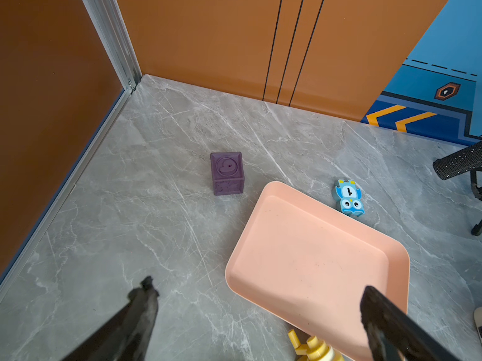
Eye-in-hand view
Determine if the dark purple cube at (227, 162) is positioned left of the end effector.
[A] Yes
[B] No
A
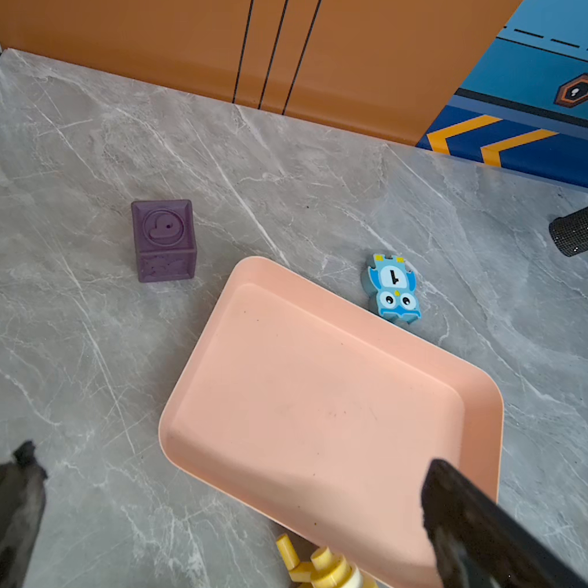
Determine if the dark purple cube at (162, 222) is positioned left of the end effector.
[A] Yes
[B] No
A
